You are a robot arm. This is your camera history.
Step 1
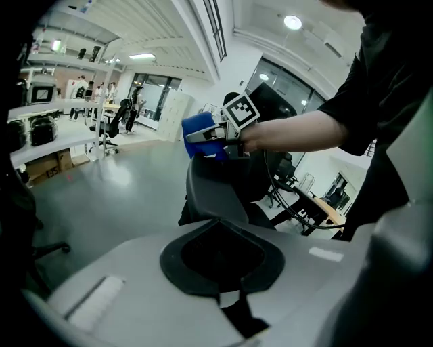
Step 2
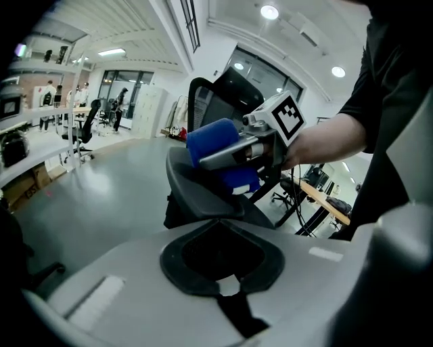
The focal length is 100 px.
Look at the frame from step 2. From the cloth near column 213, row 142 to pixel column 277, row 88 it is 5.47 m.
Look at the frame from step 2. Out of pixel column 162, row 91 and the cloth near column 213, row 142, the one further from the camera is pixel column 162, row 91.
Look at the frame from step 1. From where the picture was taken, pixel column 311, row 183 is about 3.69 m away.
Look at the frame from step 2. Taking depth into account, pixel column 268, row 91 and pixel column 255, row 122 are 5.08 m apart.
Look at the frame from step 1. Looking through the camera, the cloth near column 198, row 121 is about 0.26 m away.
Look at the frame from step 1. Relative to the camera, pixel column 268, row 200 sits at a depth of 2.14 m.
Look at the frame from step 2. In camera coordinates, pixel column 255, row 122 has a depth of 0.17 m.
